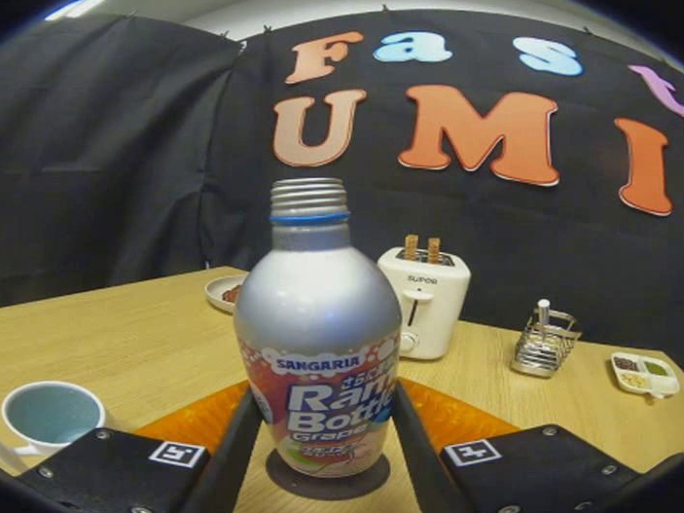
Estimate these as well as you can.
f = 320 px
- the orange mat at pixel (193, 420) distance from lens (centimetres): 10
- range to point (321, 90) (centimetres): 80
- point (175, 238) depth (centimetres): 83
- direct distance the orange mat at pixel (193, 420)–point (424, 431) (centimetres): 9
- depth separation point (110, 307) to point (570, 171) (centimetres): 10
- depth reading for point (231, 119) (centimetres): 87
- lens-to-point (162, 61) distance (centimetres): 67
